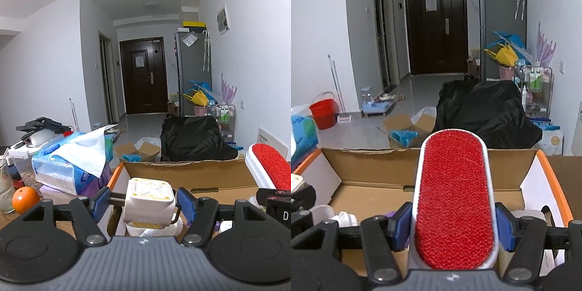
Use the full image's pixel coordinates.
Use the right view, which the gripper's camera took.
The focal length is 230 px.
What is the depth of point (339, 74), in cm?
231.7
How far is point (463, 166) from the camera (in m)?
0.153
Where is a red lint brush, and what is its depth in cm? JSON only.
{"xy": [454, 202], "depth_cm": 13.1}
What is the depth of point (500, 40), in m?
2.200
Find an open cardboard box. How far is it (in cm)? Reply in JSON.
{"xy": [514, 173], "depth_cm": 31.2}
